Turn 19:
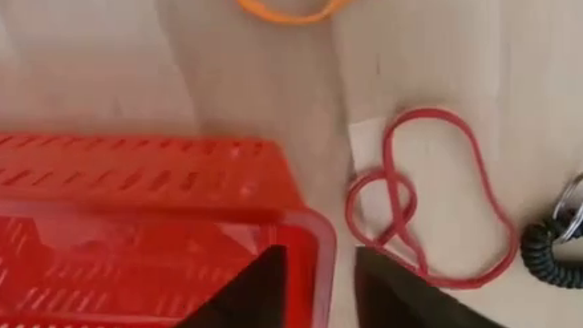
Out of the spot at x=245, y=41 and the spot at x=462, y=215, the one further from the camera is the spot at x=462, y=215.
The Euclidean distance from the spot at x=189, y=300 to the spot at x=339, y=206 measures 3 inches.
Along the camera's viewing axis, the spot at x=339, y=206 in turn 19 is 6 inches out.
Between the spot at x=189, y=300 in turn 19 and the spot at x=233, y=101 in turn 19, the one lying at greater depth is the spot at x=189, y=300 in turn 19.
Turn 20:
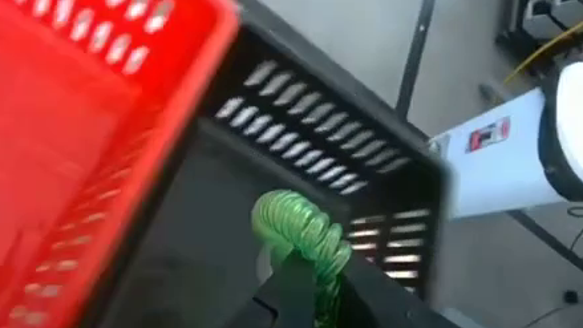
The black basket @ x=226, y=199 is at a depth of 7 inches.
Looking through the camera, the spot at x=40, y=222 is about 6 inches away.
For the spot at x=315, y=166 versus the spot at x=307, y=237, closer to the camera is the spot at x=307, y=237.
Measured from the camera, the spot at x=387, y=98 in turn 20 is 67 inches away.
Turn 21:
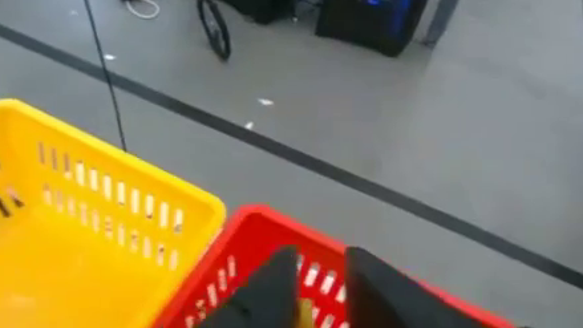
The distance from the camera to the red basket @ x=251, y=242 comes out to 7 inches.
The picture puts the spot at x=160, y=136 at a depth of 62 inches.
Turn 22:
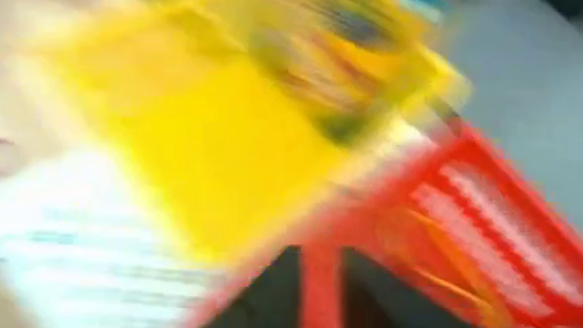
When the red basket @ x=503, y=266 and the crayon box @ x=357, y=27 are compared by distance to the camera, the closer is the crayon box.
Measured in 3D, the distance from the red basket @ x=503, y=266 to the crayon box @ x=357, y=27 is 5 inches.
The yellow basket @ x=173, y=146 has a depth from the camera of 9 inches.
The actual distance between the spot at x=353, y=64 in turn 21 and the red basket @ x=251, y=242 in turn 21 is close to 79 inches.
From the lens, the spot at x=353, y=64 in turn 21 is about 83 inches away.
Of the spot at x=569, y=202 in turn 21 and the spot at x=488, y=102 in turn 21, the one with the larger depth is the spot at x=488, y=102 in turn 21.
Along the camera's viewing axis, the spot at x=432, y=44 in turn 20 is 78 inches out.
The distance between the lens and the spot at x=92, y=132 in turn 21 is 61 inches.
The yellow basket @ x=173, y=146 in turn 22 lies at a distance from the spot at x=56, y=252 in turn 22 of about 3 inches.
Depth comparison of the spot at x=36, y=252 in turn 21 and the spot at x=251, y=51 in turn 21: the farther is the spot at x=251, y=51 in turn 21.
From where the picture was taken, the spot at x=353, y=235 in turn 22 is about 9 inches away.
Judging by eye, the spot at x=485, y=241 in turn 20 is 68 inches from the camera.
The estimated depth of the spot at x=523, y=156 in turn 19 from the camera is 5 inches.
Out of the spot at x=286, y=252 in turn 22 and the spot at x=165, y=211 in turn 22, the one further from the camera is the spot at x=165, y=211 in turn 22.
